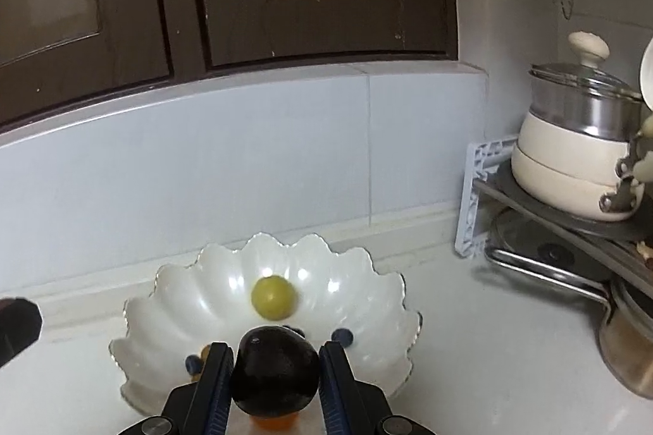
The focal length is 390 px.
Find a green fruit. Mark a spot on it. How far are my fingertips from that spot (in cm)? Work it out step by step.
Where the fingertips would meet: pixel (278, 355), depth ~ 12.9 cm
Green fruit: pixel (274, 297), depth ~ 41.2 cm
Forward = object depth - fingertip depth = 41.2 - 12.9 = 28.3 cm
Right of the fingertips ~ -0.2 cm
Down from the fingertips ~ 1.6 cm
Distance = sqrt(forward**2 + right**2 + down**2) = sqrt(28.3**2 + (-0.2)**2 + 1.6**2) = 28.3 cm
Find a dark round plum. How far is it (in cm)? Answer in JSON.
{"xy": [274, 380], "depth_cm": 10.8}
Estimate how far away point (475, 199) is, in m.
0.44
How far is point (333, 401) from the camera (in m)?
0.09
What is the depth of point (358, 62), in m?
0.46
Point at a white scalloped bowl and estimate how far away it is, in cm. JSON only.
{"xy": [200, 303], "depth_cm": 44.1}
